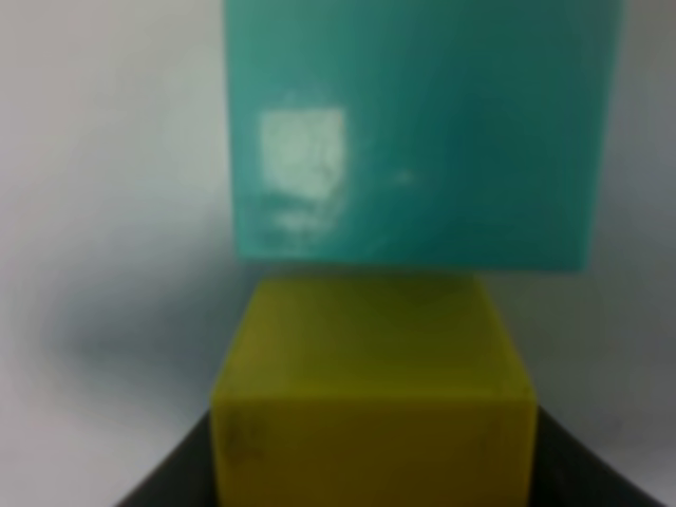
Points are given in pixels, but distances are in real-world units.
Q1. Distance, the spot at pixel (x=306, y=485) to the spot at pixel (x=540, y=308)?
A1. 5.3cm

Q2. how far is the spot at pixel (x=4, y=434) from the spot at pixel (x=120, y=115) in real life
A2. 7.3cm

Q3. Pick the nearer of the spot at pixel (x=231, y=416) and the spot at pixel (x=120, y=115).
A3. The spot at pixel (x=231, y=416)

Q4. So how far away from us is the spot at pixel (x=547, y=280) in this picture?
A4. 11.2cm

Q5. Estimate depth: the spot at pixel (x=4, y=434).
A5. 13.6cm

